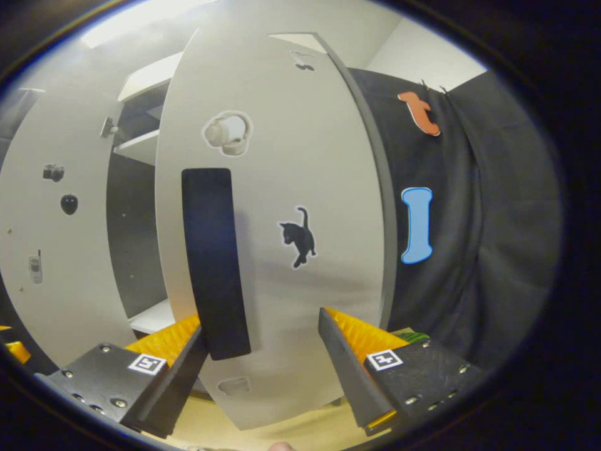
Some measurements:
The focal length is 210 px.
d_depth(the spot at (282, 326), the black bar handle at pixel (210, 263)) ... 0.045 meters
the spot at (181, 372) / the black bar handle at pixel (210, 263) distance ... 0.074 meters
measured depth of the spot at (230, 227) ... 0.113 meters
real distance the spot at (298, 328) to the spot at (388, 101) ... 0.866 meters
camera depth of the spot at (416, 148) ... 0.598 meters
